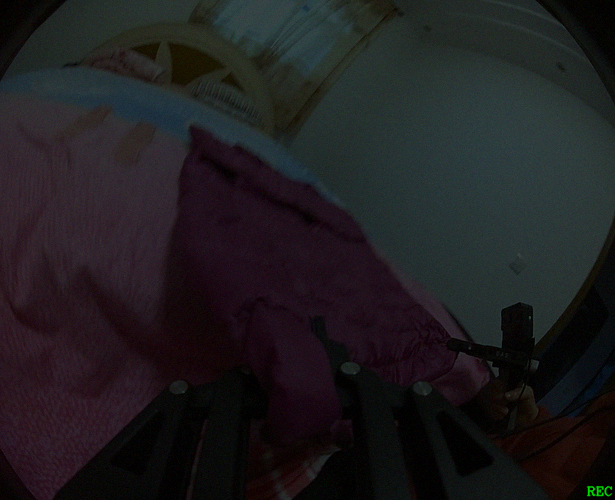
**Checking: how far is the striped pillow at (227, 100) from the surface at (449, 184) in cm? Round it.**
162

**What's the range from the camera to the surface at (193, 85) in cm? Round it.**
118

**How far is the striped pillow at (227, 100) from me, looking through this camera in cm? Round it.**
126

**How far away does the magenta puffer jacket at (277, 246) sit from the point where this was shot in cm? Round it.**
26

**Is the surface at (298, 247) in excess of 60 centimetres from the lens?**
No

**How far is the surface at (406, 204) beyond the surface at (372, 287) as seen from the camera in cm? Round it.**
117

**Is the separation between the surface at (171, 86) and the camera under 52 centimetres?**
No

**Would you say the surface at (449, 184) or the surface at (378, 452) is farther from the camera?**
surface at (449, 184)

